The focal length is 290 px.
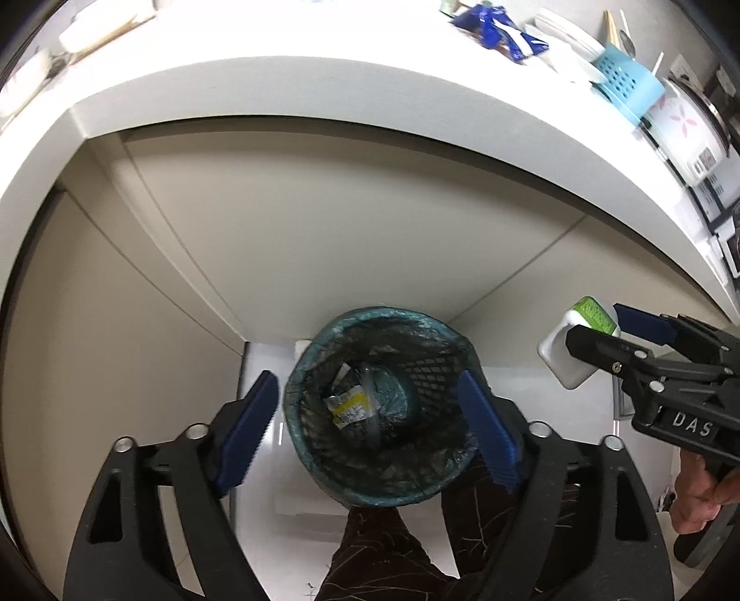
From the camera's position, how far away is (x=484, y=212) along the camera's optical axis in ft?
0.691

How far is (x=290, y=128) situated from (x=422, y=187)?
0.336 feet

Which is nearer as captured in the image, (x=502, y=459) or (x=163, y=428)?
(x=502, y=459)

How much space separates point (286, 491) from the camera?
0.698 m

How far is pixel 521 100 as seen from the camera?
0.352 feet

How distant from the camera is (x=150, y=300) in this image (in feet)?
0.927

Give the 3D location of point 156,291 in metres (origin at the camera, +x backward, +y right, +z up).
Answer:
(-0.296, -0.274, 0.016)

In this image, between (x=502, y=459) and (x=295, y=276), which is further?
(x=295, y=276)

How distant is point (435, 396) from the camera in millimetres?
477

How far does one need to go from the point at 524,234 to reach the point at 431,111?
161 millimetres

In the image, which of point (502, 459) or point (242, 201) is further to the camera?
point (242, 201)

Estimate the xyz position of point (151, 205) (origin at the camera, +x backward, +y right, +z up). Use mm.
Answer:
(-211, -216, 99)

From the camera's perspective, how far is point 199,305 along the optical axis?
0.436 metres

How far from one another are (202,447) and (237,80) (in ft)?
0.512

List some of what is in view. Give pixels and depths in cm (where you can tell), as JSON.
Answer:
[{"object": "blue wrapper", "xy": [500, 34]}, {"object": "bottle", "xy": [557, 353], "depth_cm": 14.6}, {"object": "crumpled yellow-and-white label", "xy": [351, 407], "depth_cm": 55.9}]

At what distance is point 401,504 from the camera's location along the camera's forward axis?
0.311 m

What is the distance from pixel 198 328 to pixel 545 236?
1.723 feet

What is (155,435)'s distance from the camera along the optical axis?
0.288 m
